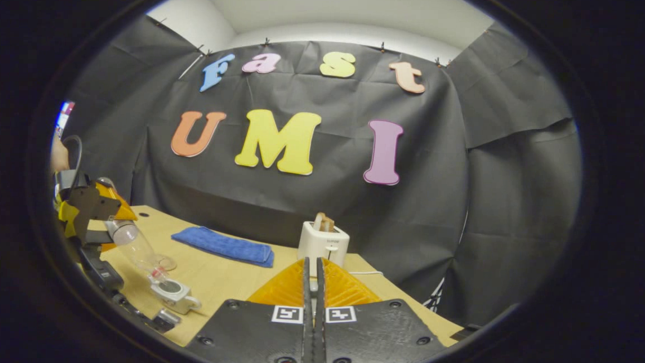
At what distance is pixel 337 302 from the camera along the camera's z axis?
0.078 metres

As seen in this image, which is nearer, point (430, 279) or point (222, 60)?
point (430, 279)

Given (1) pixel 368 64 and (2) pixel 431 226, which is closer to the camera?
(2) pixel 431 226

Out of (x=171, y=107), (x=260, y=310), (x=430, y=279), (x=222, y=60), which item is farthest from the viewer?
(x=222, y=60)

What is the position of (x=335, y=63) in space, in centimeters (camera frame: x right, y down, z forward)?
(8.1, -75.4, 81.6)

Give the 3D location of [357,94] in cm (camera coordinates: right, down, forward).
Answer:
(17.9, -48.9, 79.2)

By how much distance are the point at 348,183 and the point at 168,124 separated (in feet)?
3.402

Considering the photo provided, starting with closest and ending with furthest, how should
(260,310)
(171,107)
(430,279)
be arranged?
(260,310)
(430,279)
(171,107)

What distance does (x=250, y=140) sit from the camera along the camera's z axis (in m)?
0.745

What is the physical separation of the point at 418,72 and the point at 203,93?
4.259 feet

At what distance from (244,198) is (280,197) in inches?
6.03

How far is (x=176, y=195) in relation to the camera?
2.180ft

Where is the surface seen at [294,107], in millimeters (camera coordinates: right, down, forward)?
(-128, -394, 776)

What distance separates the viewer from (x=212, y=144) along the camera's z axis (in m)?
0.723

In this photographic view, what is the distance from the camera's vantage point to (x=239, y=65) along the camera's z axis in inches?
31.68

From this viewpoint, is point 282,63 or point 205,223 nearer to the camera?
point 205,223

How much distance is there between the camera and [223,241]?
56.9 cm

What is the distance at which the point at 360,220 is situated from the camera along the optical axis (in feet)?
2.404

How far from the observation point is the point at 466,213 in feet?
2.068

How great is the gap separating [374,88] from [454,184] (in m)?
0.655

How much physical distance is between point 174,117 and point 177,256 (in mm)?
872

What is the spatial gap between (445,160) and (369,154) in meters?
0.368

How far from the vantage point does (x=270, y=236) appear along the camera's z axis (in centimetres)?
70.8
